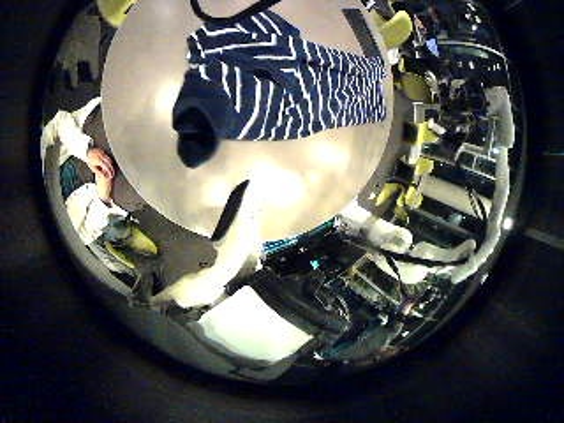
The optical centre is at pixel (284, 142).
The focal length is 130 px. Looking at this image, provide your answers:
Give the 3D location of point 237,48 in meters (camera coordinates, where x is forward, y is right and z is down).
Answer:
(0.175, -0.074, -0.148)

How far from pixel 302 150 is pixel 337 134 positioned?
11.3 cm

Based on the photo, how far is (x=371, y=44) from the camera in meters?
0.35

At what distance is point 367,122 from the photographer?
367 mm

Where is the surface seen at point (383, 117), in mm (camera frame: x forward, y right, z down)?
(405, 356, -92)

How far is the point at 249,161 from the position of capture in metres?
0.24

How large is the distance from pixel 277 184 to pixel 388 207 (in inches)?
160.69

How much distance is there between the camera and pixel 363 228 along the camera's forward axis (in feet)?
1.30

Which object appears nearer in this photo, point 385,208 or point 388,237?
point 388,237

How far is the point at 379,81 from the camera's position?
1.221ft

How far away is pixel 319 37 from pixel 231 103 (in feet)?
0.89

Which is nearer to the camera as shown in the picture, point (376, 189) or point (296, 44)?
point (296, 44)

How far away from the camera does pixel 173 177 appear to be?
0.19 meters

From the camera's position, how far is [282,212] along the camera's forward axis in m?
0.30

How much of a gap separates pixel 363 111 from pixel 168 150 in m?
0.47

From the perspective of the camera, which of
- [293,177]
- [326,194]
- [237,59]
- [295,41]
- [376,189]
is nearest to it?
[237,59]

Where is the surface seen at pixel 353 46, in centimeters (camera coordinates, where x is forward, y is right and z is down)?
(31.2, 20.6, -28.6)

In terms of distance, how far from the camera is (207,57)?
164 mm

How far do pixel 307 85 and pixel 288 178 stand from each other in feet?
0.66

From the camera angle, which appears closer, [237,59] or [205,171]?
[237,59]

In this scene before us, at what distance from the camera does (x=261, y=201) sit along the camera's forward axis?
273 millimetres

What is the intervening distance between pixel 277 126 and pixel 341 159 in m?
0.23

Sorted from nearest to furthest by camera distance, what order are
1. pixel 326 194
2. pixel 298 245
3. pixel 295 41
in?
pixel 295 41 → pixel 326 194 → pixel 298 245
